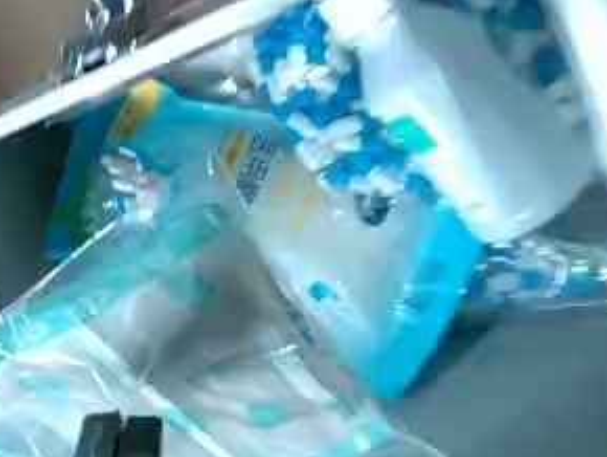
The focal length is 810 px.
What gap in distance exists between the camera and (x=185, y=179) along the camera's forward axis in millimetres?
316

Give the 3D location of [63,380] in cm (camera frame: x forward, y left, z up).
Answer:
(17.1, 5.2, -3.3)

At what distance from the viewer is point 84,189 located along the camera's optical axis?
32.8 centimetres

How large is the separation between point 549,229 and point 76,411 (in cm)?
18.6

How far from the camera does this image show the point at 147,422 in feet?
0.485

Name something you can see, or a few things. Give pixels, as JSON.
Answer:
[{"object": "clear crinkly plastic packet", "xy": [170, 332]}]

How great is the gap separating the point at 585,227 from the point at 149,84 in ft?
0.565

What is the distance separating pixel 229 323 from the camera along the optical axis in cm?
17.8

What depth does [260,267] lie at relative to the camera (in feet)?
0.592

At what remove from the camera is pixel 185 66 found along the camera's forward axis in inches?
12.95

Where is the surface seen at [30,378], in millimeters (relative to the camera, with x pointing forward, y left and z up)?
(172, 59, -33)

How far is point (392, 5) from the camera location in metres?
0.255

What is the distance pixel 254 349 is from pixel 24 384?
51 millimetres

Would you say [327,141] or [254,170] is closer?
[327,141]

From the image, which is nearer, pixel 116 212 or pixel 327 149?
pixel 327 149

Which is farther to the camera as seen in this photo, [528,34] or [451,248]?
[451,248]

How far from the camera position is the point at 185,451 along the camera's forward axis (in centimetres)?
17.7

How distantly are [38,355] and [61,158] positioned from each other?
0.192 metres
